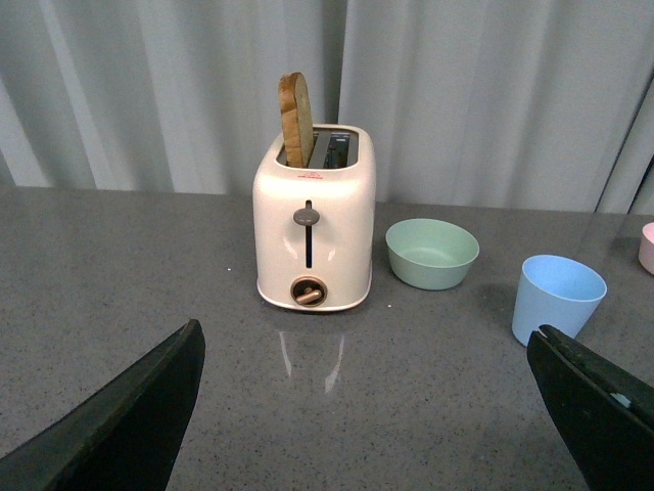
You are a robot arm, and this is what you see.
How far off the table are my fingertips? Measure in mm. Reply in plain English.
The drop is 239 mm.
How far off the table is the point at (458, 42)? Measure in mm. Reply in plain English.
Its height is 267 mm.
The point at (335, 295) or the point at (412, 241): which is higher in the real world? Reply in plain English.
The point at (335, 295) is higher.
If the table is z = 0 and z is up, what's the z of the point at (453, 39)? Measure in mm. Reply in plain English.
It's 270 mm up.
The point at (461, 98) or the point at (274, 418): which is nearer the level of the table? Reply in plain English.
It's the point at (274, 418).
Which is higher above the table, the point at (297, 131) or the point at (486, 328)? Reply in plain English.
The point at (297, 131) is higher.
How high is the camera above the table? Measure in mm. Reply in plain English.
It's 310 mm up.
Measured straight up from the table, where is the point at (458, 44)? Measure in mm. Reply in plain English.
It's 264 mm up.
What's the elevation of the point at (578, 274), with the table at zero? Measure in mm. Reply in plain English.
It's 70 mm up.
